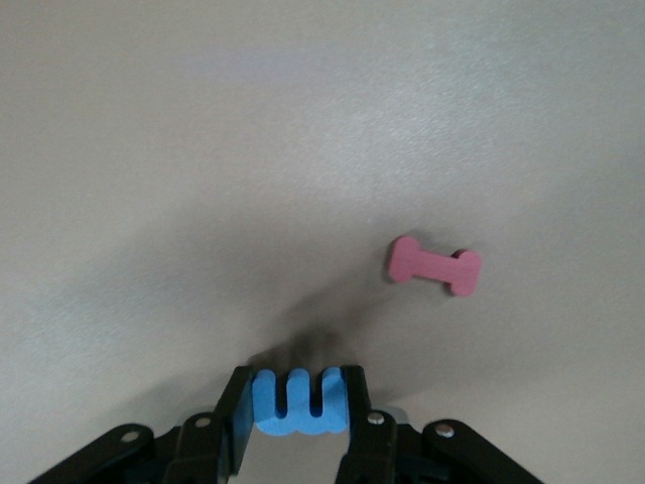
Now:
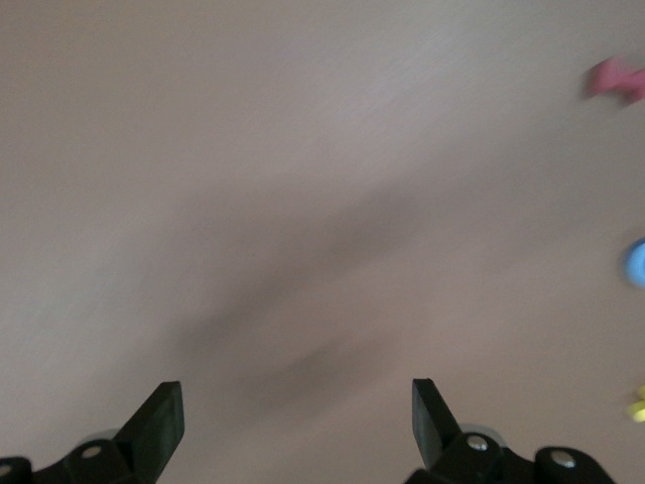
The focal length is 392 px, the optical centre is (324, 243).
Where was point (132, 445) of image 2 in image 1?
on the gripper
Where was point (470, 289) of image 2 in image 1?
out of view
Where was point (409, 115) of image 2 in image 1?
[108, 309]
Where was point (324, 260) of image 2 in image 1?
out of view
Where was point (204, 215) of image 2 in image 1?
out of view
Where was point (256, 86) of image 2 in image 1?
out of view
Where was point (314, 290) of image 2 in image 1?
out of view
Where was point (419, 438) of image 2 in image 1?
on the gripper
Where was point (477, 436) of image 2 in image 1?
on the gripper
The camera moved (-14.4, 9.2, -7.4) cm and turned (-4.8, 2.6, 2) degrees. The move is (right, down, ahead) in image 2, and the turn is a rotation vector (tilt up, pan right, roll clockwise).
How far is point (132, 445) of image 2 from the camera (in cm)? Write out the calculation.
Match in image 1: it moves with the camera, so can't triangulate
Estimated depth ≈ 11.2 cm
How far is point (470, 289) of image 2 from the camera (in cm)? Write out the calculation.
Match in image 1: out of view, so can't triangulate
Estimated depth ≈ 25.0 cm
